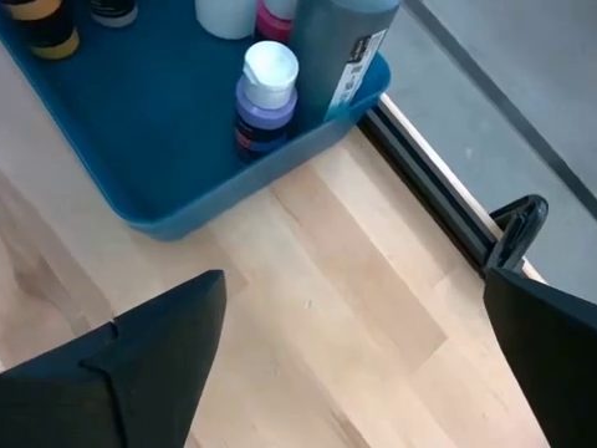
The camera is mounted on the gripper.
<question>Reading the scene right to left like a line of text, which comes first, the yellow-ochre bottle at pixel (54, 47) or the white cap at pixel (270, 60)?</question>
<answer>the white cap</answer>
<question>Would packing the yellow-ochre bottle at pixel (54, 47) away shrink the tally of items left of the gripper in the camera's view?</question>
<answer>yes</answer>
